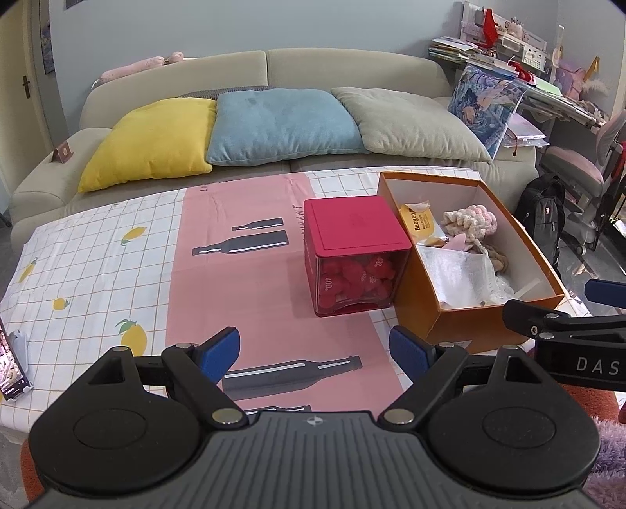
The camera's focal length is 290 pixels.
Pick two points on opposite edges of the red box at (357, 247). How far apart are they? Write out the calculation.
Actual size ≈ 16.1 cm
Edge pixels: (355, 196), (361, 311)
Size in the image = √((361 - 355)² + (311 - 196)²) = 115 px
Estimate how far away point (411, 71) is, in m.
1.22
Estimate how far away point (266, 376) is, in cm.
33.3
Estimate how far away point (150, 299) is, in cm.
41.1
